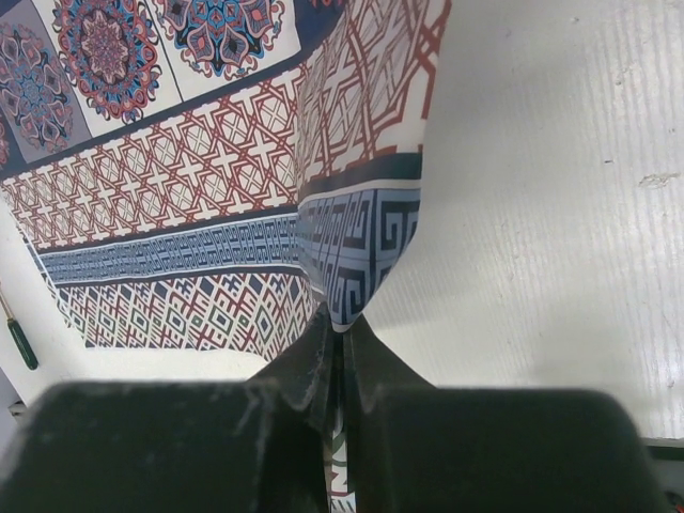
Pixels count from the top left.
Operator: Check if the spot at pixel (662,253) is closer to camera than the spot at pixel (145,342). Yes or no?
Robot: yes
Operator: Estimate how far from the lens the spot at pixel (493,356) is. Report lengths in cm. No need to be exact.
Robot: 29
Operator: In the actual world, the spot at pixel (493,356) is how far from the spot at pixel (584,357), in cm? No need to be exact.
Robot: 6
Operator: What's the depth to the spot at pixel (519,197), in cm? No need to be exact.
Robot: 24
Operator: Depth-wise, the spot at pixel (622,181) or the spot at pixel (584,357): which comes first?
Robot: spot at pixel (622,181)
